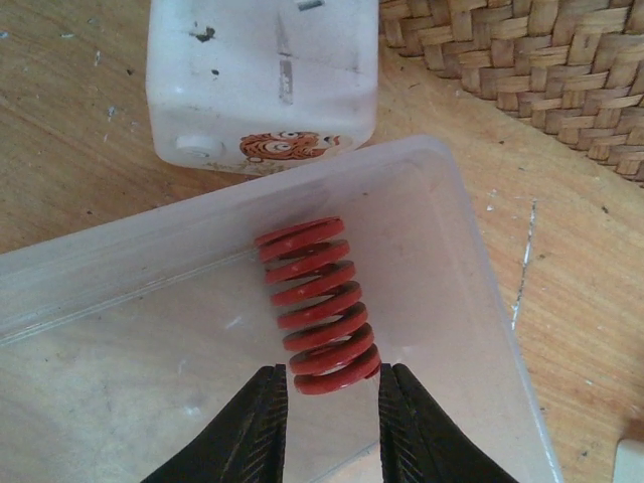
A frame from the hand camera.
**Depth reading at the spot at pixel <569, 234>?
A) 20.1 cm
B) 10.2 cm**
A

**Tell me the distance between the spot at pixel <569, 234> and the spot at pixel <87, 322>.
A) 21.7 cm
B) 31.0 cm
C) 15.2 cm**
A

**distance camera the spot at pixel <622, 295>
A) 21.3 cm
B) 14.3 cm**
A

